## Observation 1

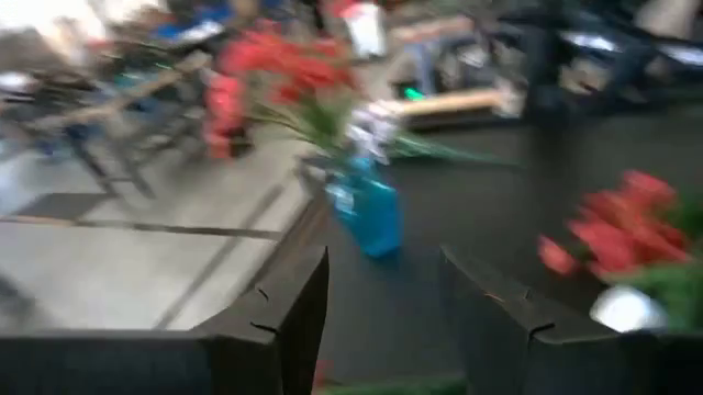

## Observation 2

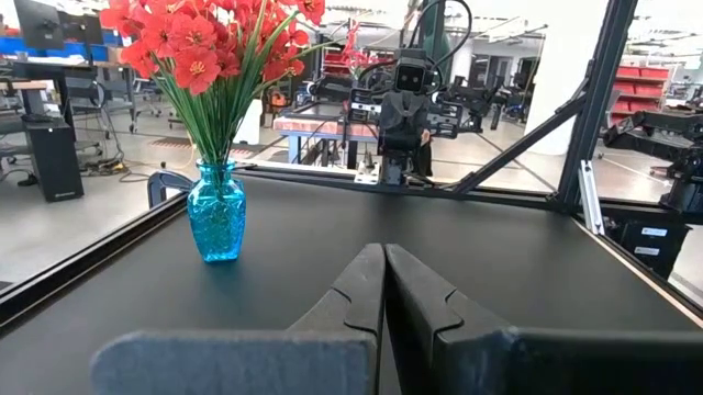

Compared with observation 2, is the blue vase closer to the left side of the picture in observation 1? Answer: no
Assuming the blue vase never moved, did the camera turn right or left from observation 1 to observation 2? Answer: right
